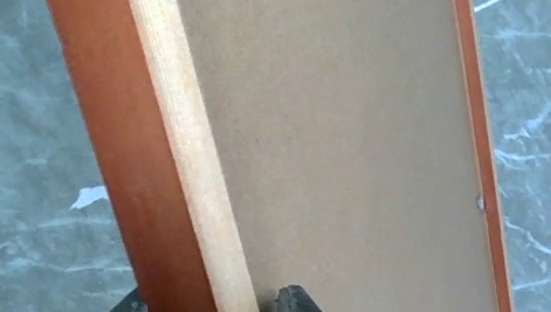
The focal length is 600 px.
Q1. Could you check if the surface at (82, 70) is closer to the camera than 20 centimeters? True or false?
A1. True.

